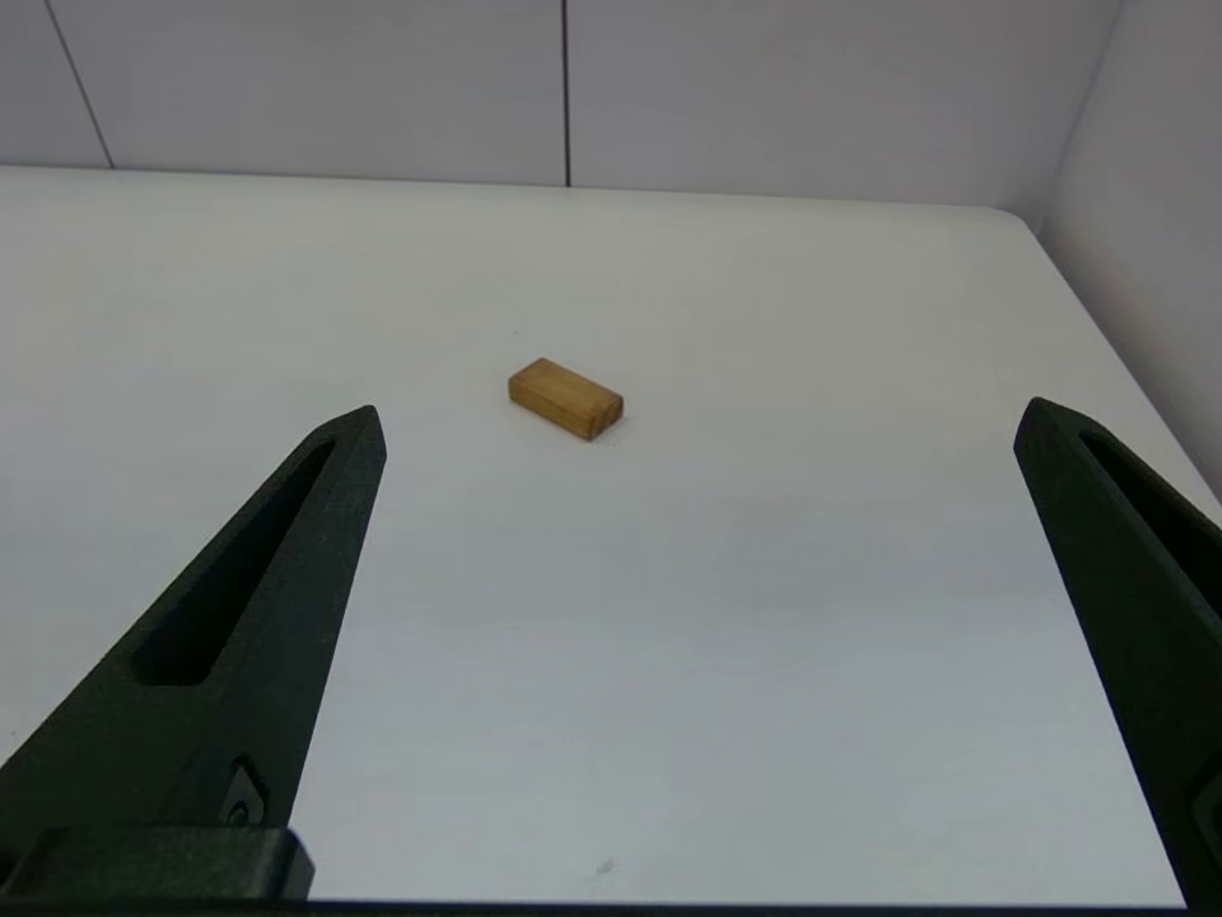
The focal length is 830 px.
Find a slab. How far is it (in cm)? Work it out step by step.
Position in the image: (567, 399)
Opposite edges: (515, 374), (614, 423)
Span in pixels = sqrt((614 - 515)^2 + (423 - 374)^2) = 110 px
True span ≈ 6.0 cm
Depth = focal length * true span / span in pixels = 830 * 6.0 / 110 = 45.3 cm
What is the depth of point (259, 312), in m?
0.530
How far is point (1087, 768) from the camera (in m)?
0.300
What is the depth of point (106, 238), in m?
0.608
